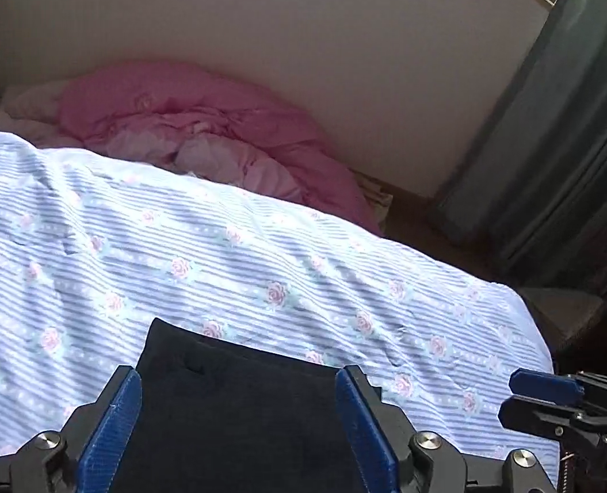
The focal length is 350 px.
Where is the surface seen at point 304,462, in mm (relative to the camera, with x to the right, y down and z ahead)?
(6, 160, 229)

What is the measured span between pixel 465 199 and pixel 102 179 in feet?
3.907

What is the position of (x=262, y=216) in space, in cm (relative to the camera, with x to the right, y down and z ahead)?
(-4.5, -3.4, 38.7)

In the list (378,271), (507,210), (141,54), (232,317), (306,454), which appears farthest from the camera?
(507,210)

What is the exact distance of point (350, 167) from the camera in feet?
4.050

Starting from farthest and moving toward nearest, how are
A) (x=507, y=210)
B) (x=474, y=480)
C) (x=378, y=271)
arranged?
1. (x=507, y=210)
2. (x=378, y=271)
3. (x=474, y=480)

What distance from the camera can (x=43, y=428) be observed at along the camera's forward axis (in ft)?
0.591

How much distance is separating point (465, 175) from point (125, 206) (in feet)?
3.724

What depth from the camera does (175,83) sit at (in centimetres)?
91.3

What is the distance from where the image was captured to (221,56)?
969 mm

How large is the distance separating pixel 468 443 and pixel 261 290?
25.5 centimetres

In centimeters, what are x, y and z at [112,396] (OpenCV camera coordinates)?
(-5.4, 4.3, 8.3)

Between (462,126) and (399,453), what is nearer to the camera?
(399,453)

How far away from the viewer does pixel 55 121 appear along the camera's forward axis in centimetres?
94.6

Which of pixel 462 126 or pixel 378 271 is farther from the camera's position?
pixel 462 126

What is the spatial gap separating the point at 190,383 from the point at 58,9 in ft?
4.337

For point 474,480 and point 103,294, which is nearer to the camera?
point 474,480

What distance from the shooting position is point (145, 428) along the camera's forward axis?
20.8cm

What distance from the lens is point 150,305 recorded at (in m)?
0.275

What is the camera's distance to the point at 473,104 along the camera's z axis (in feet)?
3.205

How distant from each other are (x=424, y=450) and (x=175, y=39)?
1.182 m

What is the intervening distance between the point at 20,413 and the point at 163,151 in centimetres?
79.9

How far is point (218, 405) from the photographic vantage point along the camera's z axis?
23.6 cm
